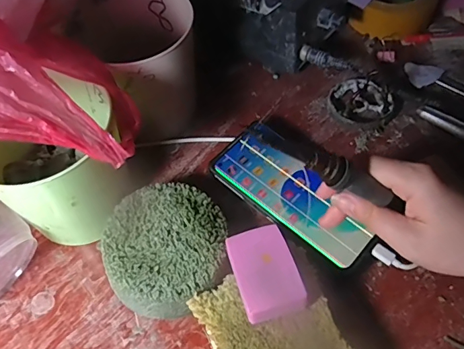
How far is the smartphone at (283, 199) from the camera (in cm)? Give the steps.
Edges: (225, 148), (366, 248)
Physical size across the view ≈ 15.6 cm
Apparent size = √((366 − 225)² + (248 − 148)²) = 173 px
Focal length ≈ 430 px
Distance = focal length × physical size ÷ apparent size = 430 × 15.6 ÷ 173 = 38.8 cm
